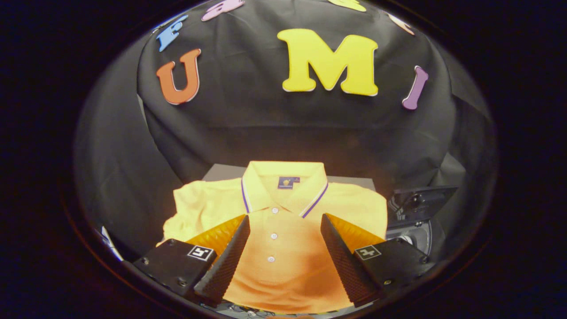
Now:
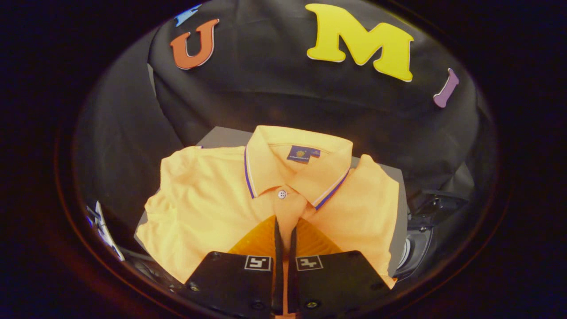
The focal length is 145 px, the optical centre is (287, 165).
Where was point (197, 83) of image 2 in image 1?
[187, 118]
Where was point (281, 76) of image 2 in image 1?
[262, 110]
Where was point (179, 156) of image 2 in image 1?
[188, 188]
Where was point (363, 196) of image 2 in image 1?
[341, 202]
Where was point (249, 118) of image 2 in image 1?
[238, 151]
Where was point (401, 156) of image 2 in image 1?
[383, 164]
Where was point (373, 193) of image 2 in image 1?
[350, 199]
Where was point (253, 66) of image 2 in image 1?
[237, 102]
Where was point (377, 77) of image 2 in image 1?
[345, 97]
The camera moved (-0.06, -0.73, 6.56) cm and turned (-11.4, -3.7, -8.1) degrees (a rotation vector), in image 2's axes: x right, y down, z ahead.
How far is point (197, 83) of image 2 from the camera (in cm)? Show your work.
Match in image 1: (187, 118)
Lens distortion: too large to triangulate
Estimated depth ≈ 46.9 cm
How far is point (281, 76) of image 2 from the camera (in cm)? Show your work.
Match in image 1: (262, 110)
Lens distortion: too large to triangulate
Estimated depth ≈ 42.2 cm
